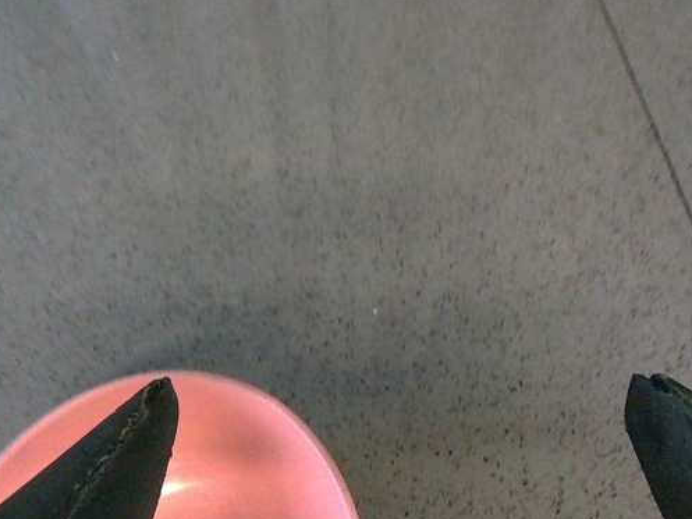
Estimate the real-world distance between point [514, 127] and point [245, 305].

Roughly 18.5 cm.

What's the depth to point [462, 22]?

Somewhere near 37.3 cm.

Depth-wise, point [538, 361] or point [514, 127]: which comes first?

Point [538, 361] is the nearer one.

Which object, point [42, 124] or point [364, 233], has more distance to the camera?

My answer is point [42, 124].

If you measured straight from point [364, 233] to point [538, 361] with a ruler, what would you get?

About 10.6 cm.

